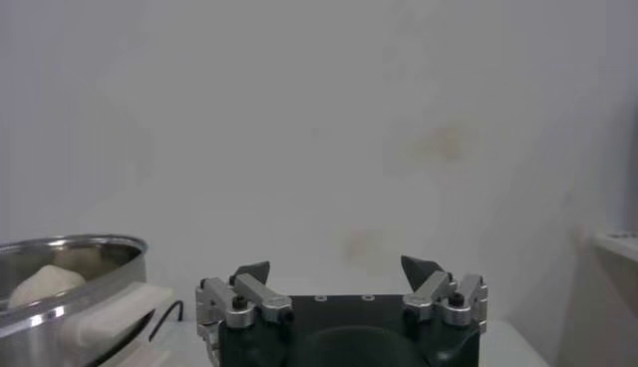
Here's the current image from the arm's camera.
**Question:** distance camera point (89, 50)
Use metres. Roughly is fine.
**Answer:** roughly 0.58 m

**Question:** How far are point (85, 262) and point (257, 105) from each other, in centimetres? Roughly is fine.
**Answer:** roughly 35 cm

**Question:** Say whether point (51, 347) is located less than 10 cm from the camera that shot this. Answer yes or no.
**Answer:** no

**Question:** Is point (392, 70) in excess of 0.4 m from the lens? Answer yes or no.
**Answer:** yes

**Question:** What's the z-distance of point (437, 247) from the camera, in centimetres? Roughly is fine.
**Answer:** roughly 58 cm

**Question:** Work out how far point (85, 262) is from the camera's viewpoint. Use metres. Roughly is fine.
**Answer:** roughly 0.44 m

